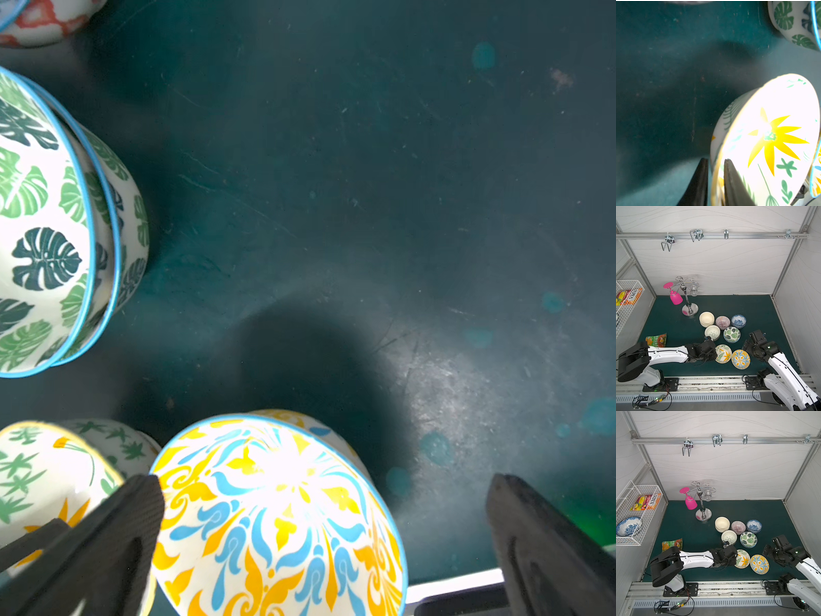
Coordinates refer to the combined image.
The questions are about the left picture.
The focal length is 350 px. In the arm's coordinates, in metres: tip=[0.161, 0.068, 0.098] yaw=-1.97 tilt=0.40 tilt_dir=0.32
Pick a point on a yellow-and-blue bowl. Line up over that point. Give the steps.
Yellow-and-blue bowl: at (277, 506)
Spot straight below the gripper: (368, 376)
Error right in the picture ≈ -0.043 m
Error up in the picture ≈ -0.065 m
Picture right, in the arm's axes = (cos(yaw), sin(yaw)) = (cos(-1.97), sin(-1.97)) = (-0.389, -0.921)
Picture up, in the arm's axes = (-sin(yaw), cos(yaw)) = (0.921, -0.389)
Move = error right × picture right + error up × picture up = -0.043 × (-0.389, -0.921) + (-0.065) × (0.921, -0.389) = (-0.043, 0.065) m
New position = tip + move = (0.161, 0.068) + (-0.043, 0.065) = (0.118, 0.133) m
Distance to move = √((-0.043)² + 0.065²) = 0.078 m
Lined up already (within 0.02 m)? 0.078 ≥ 0.02, so no
